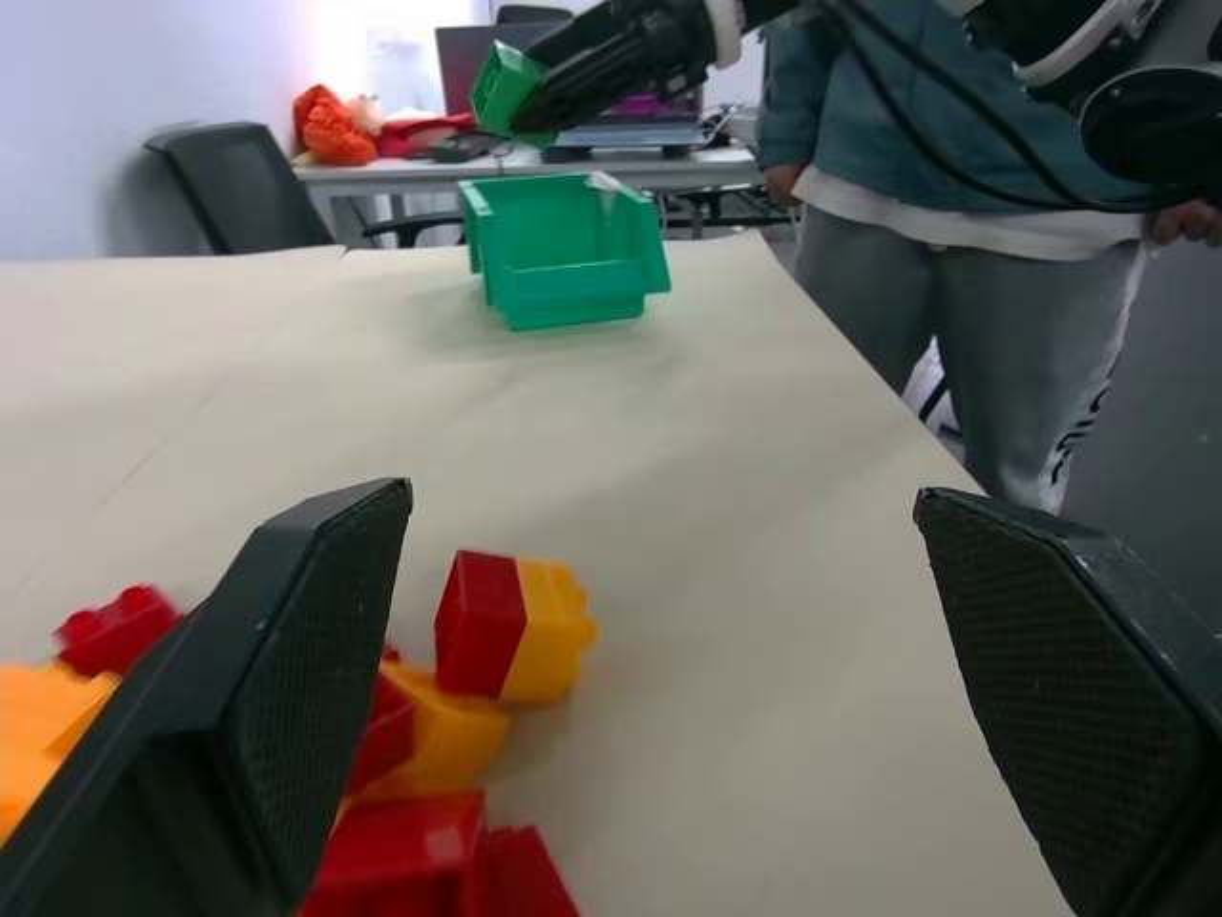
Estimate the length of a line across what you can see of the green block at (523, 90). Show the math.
True span: about 3.7 cm
Opposite edges: (504, 135), (536, 64)
Apparent span = sqrt((536 - 504)^2 + (135 - 64)^2) = 78 px
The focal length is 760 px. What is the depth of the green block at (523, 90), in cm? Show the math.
Depth = focal length * true span / apparent span = 760 * 3.7 / 78 = 36.1 cm
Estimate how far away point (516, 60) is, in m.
0.339
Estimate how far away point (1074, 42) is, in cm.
29.0
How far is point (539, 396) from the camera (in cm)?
40.7
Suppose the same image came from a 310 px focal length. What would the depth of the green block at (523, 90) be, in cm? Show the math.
Depth = focal length * true span / apparent span = 310 * 3.7 / 78 = 14.7 cm
